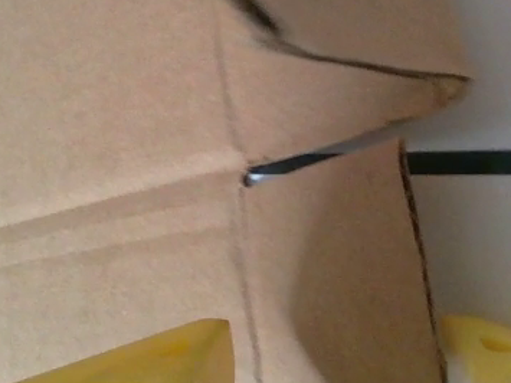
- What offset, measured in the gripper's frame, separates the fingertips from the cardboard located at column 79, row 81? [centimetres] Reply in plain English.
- The end effector reaches the cardboard with its fingertips after moving 6.8 cm to the left, 1.7 cm up and 7.7 cm forward.
